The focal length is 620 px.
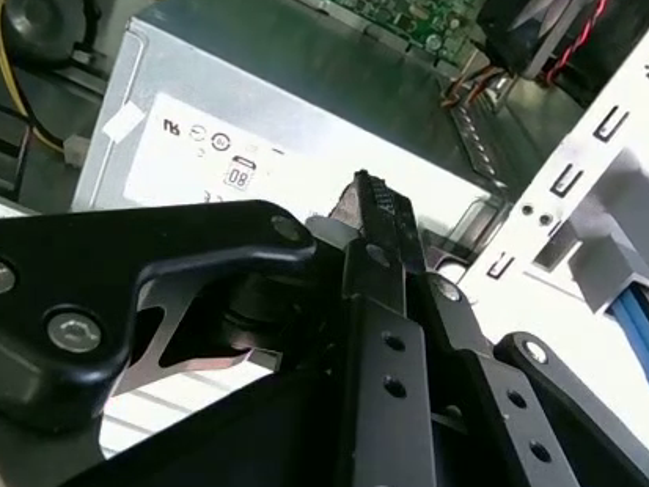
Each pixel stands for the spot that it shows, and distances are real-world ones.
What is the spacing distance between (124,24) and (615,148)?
10.44 inches

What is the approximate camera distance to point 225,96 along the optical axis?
0.205 metres

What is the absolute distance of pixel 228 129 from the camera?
0.691 ft

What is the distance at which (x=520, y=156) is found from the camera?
256 mm

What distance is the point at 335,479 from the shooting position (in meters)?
0.065

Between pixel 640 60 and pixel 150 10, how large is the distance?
0.502 ft

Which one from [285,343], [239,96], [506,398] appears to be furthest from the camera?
[239,96]

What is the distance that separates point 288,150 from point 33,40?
0.699 ft

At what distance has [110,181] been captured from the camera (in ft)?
0.730

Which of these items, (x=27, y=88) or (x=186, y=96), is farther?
(x=27, y=88)

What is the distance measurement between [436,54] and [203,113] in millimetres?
170

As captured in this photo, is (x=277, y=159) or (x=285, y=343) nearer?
(x=285, y=343)

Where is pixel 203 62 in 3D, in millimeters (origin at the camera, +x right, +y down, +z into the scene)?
(-39, -58, 199)

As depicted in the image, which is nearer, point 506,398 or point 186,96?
point 506,398

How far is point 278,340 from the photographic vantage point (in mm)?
112

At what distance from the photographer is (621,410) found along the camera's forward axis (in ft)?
1.583

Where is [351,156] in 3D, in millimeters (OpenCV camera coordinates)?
(9, -30, 214)

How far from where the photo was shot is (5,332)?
0.069 meters

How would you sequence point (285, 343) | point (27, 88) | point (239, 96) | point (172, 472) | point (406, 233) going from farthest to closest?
point (27, 88)
point (239, 96)
point (406, 233)
point (285, 343)
point (172, 472)

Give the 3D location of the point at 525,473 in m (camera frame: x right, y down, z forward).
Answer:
(0.025, 0.028, 0.076)

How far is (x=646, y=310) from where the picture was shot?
35.7cm

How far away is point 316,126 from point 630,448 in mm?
143

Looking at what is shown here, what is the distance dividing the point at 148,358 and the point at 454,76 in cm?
28.7
